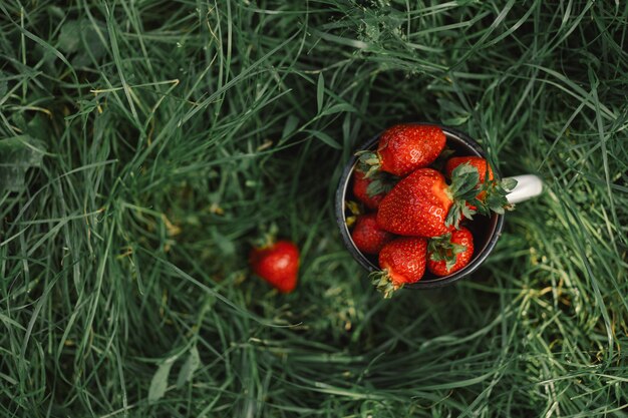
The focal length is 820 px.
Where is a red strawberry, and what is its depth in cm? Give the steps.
Pixel: (404, 149)
Edge pixels: (362, 164), (443, 135)
Apparent size = √((443 - 362)² + (164 - 135)²) = 86 px
Actual size ≈ 4.7 cm
Distance from the camera = focal length · actual size / apparent size = 820 · 4.7 / 86 = 44.8 cm
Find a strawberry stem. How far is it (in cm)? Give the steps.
Pixel: (476, 194)
Edge pixels: (452, 198), (514, 187)
Apparent size = √((514 - 452)² + (198 - 187)²) = 63 px
Actual size ≈ 3.2 cm
Distance from the camera = focal length · actual size / apparent size = 820 · 3.2 / 63 = 41.7 cm
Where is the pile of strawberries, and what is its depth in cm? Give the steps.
Pixel: (419, 204)
Edge pixels: (383, 293), (443, 132)
Apparent size = √((443 - 383)² + (293 - 132)²) = 172 px
Actual size ≈ 9.2 cm
Distance from the camera = focal length · actual size / apparent size = 820 · 9.2 / 172 = 43.9 cm
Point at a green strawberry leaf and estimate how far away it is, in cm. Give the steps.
Pixel: (444, 250)
Edge pixels: (427, 244), (463, 252)
Apparent size = √((463 - 427)² + (252 - 244)²) = 37 px
Actual size ≈ 2.0 cm
Distance from the camera = focal length · actual size / apparent size = 820 · 2.0 / 37 = 44.3 cm
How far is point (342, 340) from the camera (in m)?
0.561
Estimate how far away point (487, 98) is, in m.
0.505
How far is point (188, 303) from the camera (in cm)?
53.2
